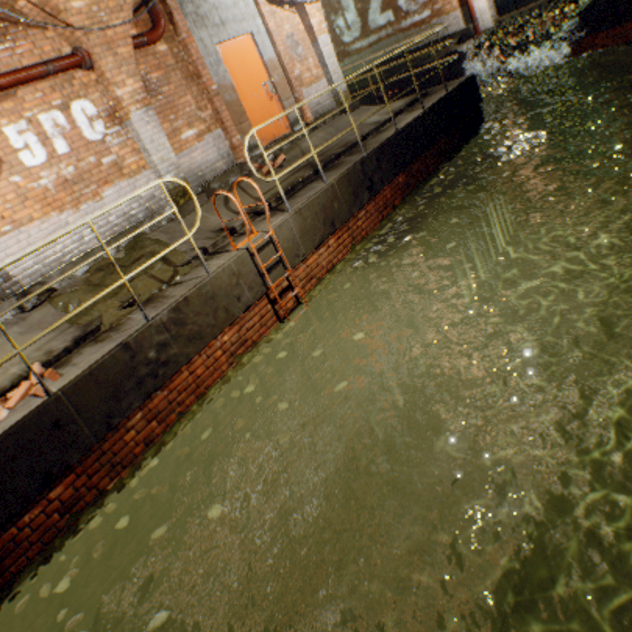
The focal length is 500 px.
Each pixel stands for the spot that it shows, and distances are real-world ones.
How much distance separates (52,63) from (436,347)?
8.38m

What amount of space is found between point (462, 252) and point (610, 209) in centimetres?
588

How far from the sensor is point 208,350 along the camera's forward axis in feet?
20.6

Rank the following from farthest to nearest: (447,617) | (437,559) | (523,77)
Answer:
(523,77), (437,559), (447,617)

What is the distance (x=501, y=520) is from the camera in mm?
7818

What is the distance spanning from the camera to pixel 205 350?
6254mm

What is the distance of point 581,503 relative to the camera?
303 inches

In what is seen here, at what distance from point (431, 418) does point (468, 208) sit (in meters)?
5.09

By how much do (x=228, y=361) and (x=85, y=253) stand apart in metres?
2.86

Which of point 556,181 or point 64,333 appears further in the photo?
point 556,181

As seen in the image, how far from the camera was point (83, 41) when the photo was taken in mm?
6737

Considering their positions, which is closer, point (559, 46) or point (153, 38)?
point (153, 38)

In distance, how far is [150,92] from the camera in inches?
313

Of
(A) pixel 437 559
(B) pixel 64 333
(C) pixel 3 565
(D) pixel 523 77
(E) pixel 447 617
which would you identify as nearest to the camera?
(C) pixel 3 565

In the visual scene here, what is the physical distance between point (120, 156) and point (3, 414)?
439cm

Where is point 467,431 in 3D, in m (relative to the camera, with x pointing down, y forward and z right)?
(1.94, 9.09, 2.61)

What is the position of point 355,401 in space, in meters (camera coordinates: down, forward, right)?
(1.35, 8.46, 0.62)

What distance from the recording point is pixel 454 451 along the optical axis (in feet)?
29.0

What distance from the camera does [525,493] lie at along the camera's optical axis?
8027mm

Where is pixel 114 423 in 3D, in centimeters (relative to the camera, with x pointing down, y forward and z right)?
(110, 537, -213)

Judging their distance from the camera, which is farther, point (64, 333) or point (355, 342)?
point (355, 342)

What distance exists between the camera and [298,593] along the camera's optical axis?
286 inches

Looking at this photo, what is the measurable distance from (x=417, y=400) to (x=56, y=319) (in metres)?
6.22
